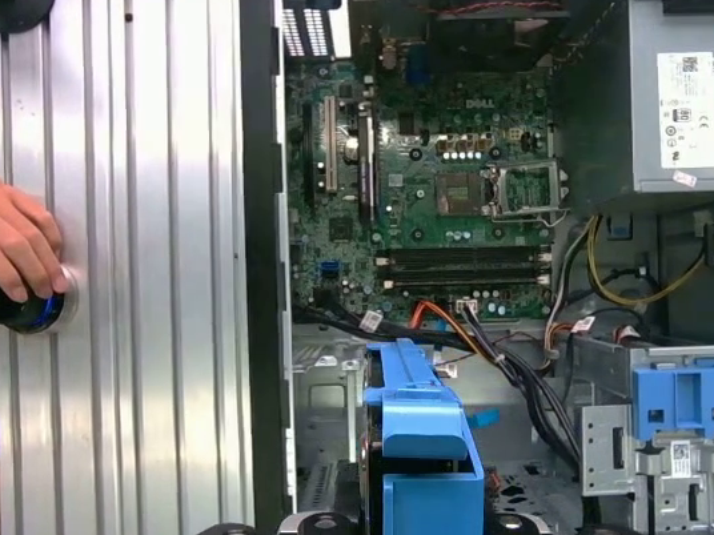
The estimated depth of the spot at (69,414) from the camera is 20.2 inches.
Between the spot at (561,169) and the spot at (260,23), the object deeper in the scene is the spot at (561,169).
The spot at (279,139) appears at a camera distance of 13.6 inches.
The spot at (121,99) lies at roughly 20.5 inches from the camera.
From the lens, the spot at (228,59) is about 20.5 inches away.
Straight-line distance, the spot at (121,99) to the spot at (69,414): 12.2 inches.
